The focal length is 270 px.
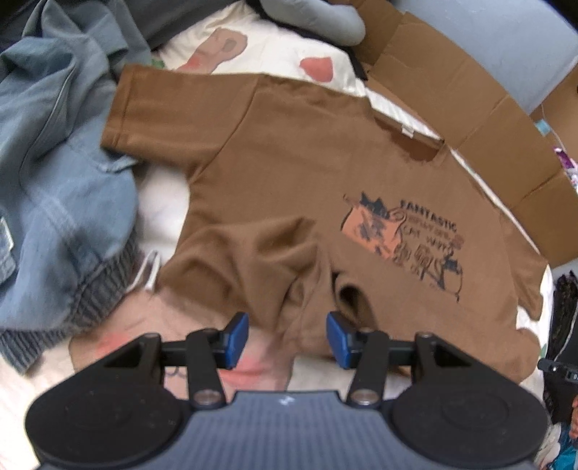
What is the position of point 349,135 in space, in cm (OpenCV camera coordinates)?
(9.1, -17.0, 35.2)

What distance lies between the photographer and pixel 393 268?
287 mm

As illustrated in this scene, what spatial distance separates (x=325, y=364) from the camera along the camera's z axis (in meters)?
0.224

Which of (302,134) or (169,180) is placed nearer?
(169,180)

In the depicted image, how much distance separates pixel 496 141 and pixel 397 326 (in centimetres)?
51.9

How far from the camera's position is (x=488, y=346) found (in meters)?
0.280

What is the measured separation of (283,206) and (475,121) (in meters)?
0.525

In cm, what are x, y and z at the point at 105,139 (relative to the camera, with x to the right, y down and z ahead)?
(-16.8, -10.6, 19.1)

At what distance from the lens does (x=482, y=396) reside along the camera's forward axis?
4.9cm

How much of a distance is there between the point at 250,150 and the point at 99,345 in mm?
249

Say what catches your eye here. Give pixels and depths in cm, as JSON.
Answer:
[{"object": "brown T-shirt", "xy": [289, 163], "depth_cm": 29.7}, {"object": "blue denim jacket", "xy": [65, 181], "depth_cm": 15.9}, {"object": "cream bed sheet", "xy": [159, 203], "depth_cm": 23.7}]

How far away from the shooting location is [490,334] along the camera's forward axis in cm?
28.8

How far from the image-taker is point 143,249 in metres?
0.222

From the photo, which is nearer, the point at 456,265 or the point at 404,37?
the point at 456,265

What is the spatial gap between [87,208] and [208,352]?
6.01 inches

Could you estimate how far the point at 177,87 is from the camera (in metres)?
0.280

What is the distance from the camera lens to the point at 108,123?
0.717ft

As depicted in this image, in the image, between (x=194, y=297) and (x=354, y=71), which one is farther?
(x=354, y=71)
